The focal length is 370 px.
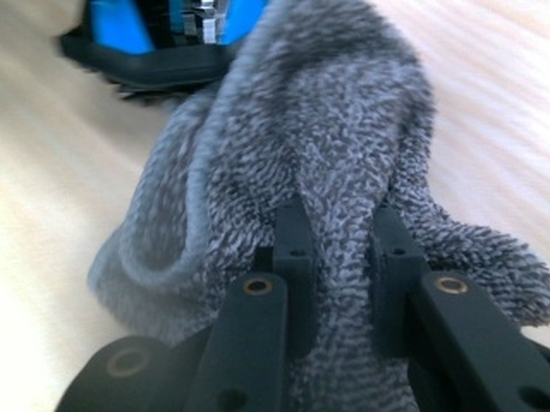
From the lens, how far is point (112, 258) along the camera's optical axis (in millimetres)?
98

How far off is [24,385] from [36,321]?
1.7cm

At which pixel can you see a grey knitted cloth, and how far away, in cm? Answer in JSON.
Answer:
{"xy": [323, 145], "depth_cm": 9.0}

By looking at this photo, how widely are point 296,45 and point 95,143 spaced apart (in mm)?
83

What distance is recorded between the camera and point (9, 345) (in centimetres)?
11.6

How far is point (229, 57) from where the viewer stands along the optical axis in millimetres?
90

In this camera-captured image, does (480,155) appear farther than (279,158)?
Yes

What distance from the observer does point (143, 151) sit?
5.22 inches

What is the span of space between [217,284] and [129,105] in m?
0.083

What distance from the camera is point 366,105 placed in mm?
91

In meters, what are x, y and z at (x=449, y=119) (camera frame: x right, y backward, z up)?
(0.063, -0.131, 0.032)

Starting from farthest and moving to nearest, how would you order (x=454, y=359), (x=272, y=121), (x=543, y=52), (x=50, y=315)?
(x=543, y=52)
(x=50, y=315)
(x=272, y=121)
(x=454, y=359)

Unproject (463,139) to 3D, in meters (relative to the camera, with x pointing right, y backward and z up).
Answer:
(0.067, -0.129, 0.024)

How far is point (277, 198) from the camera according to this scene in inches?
3.63

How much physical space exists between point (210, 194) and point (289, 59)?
0.125 feet

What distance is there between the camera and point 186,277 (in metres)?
0.091

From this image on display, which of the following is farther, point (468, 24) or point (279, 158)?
point (468, 24)

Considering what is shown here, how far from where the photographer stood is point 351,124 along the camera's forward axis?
0.296 ft
